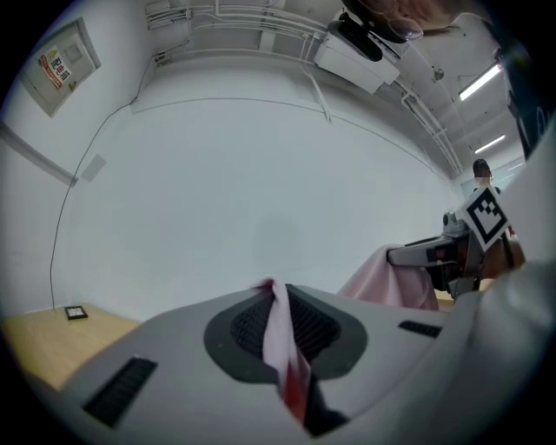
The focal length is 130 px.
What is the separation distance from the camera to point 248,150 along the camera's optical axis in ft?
2.213

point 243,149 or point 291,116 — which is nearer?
point 243,149

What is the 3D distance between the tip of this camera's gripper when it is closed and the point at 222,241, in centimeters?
51.1

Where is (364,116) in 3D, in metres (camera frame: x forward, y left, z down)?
(1.086, -0.969, -1.182)

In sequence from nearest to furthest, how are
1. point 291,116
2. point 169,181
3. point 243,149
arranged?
1. point 169,181
2. point 243,149
3. point 291,116

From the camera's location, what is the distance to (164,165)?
545 mm

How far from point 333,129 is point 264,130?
0.581 meters

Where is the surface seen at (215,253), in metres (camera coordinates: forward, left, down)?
(0.532, 0.275, 0.141)

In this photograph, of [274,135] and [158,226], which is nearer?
[158,226]

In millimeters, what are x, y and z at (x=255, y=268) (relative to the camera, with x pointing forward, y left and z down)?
(559, 101, 209)

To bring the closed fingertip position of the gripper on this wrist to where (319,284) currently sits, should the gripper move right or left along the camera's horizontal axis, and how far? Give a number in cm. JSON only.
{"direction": "right", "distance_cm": 19.5}

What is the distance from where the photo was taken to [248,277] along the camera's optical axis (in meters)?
0.542

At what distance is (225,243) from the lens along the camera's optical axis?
0.551m

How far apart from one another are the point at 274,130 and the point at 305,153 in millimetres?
249

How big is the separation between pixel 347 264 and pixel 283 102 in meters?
1.246

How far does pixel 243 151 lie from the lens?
26.24 inches

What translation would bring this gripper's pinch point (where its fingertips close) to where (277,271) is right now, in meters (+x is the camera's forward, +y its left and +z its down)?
(0.466, 0.013, 0.177)

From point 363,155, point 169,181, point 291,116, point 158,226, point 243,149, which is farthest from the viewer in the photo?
point 363,155

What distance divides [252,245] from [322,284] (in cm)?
40.4

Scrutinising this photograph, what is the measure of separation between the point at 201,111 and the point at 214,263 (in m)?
0.976

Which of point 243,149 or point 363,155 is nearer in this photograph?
point 243,149

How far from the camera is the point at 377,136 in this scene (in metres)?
1.060

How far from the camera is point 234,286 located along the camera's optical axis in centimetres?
52.0

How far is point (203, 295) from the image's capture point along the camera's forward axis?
480 mm

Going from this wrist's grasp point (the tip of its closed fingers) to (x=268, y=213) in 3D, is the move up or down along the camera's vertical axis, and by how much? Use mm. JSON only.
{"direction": "up", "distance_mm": 91}

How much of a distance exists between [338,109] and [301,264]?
1.439m

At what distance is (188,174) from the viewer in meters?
0.570
